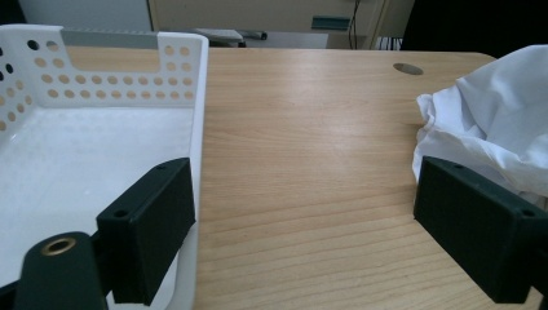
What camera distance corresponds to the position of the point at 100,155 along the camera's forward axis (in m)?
0.23

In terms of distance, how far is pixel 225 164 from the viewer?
0.792 ft

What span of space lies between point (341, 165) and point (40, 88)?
291 mm

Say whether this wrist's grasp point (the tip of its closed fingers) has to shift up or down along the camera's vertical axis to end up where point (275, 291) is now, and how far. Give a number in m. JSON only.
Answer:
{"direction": "down", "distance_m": 0.071}

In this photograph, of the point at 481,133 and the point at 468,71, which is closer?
the point at 481,133

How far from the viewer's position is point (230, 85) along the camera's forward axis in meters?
0.35

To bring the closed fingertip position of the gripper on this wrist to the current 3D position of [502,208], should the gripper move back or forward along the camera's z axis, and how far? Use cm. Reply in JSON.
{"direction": "back", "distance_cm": 4.7}

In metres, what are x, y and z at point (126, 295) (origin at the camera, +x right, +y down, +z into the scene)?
(-0.035, 0.033, 0.066)

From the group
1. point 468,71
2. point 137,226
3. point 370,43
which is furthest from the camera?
point 370,43

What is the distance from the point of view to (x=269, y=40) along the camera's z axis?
225.0cm

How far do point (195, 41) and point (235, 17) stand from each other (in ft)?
4.24

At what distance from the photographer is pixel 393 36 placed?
165.7 centimetres

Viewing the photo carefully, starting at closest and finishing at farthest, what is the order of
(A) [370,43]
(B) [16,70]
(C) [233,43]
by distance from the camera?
1. (B) [16,70]
2. (A) [370,43]
3. (C) [233,43]

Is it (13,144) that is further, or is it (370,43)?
(370,43)

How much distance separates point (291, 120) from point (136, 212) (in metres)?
0.25

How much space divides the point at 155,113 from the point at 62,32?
0.326ft

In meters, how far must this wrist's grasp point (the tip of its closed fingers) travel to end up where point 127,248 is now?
0.07

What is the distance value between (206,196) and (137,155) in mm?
76

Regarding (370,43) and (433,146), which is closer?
(433,146)

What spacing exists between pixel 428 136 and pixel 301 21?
144.1 cm

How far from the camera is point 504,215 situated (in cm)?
6.5

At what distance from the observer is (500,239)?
0.217 ft

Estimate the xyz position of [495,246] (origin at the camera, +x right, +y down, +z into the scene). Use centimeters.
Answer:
(5.4, 2.2, 6.8)

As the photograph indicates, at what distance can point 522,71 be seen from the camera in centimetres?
22.7

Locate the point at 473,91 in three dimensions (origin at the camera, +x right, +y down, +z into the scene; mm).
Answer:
(184, -59, 256)

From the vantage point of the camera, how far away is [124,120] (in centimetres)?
27.2

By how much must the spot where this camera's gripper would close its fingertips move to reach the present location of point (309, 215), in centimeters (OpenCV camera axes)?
(1.6, 3.7, 9.4)
